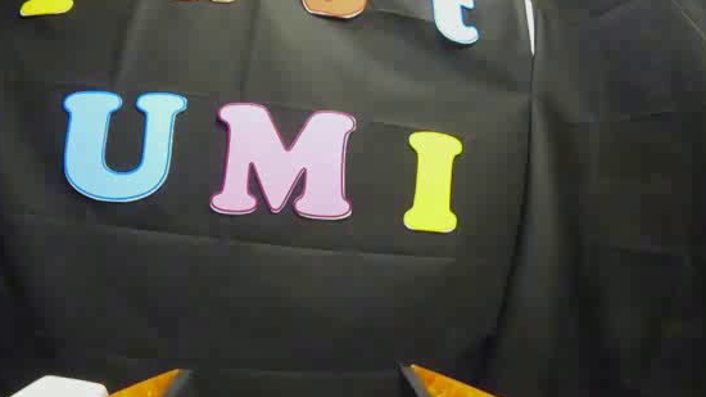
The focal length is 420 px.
Q: Less than 580 millimetres from the camera: is that where the spot at (140, 192) is?
A) Yes
B) No
A: B
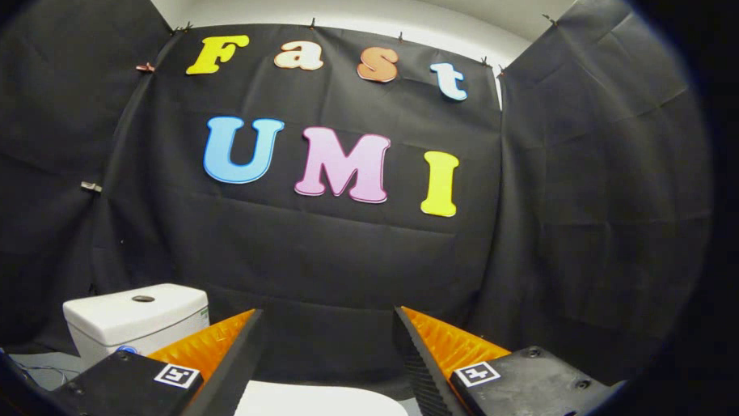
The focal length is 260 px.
Q: Less than 2000 millimetres from the camera: is that where the spot at (227, 93) is?
A) No
B) Yes
A: B
